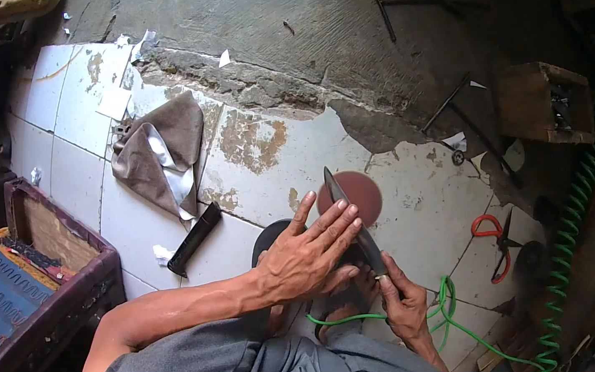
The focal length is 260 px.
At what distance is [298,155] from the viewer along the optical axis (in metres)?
0.474

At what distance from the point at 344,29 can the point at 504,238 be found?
57.8 cm

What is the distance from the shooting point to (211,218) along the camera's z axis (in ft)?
1.655

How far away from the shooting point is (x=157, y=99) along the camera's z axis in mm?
474

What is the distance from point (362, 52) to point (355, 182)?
264 millimetres

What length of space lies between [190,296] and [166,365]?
13.4 cm

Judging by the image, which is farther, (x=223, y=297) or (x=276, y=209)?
(x=276, y=209)

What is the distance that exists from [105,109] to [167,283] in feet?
1.560

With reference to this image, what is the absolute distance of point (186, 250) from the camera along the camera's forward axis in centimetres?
52.0

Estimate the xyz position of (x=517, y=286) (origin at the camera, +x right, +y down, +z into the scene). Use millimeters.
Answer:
(611, 252, 467)

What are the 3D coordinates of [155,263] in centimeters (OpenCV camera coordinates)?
(-35.9, 18.8, 55.0)

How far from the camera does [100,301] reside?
0.465m

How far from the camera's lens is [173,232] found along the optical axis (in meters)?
0.531

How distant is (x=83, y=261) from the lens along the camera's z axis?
0.554 metres

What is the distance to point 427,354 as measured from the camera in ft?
0.961

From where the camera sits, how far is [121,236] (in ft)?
1.818

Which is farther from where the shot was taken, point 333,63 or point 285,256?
point 333,63

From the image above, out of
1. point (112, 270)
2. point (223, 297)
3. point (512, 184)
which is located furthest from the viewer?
point (112, 270)

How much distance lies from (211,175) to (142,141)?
170 mm

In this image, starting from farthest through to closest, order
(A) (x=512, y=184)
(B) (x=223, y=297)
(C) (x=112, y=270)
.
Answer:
(C) (x=112, y=270) → (A) (x=512, y=184) → (B) (x=223, y=297)

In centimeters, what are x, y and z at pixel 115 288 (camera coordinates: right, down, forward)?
(-51.5, 27.3, 54.1)

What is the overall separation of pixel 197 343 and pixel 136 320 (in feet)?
0.319

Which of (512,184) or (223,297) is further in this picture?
(512,184)
